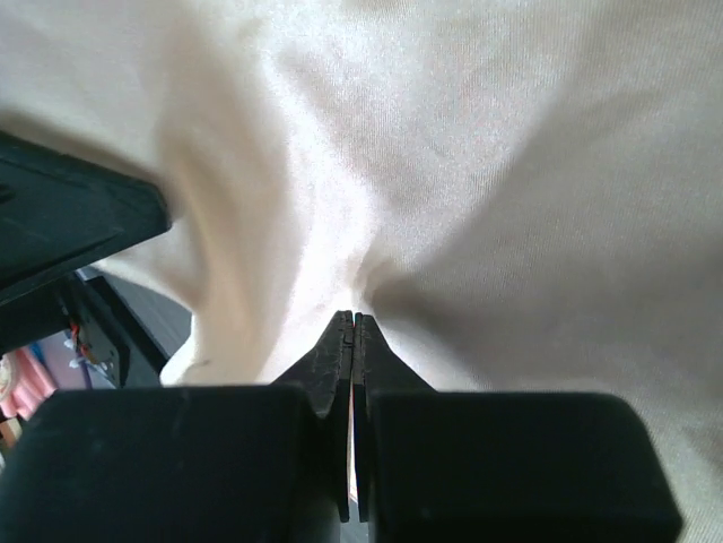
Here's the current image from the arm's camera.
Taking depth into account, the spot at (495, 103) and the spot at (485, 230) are 0.03 m apart.
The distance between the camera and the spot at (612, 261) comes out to 0.10 m.
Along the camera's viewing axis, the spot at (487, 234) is 0.11 m out.
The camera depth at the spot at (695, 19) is 0.08 m.
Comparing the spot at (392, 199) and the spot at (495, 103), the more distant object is the spot at (392, 199).
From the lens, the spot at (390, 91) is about 0.11 m away.
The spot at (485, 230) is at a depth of 0.11 m.
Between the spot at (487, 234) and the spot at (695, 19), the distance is 0.06 m.
